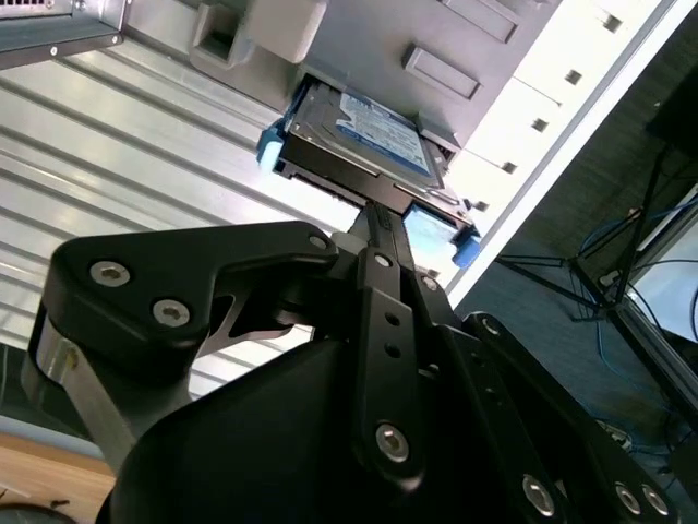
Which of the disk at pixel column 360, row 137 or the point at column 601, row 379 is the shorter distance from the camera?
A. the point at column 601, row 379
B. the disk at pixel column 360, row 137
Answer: B
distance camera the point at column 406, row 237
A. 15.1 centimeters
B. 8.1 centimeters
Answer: A
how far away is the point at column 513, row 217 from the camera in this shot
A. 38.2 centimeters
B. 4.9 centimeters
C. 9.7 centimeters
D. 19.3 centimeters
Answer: A
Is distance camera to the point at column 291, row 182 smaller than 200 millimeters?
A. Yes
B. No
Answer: B
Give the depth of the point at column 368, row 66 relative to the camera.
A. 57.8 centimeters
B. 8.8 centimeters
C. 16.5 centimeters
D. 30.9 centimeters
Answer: D
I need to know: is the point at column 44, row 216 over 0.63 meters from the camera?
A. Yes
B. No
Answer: B
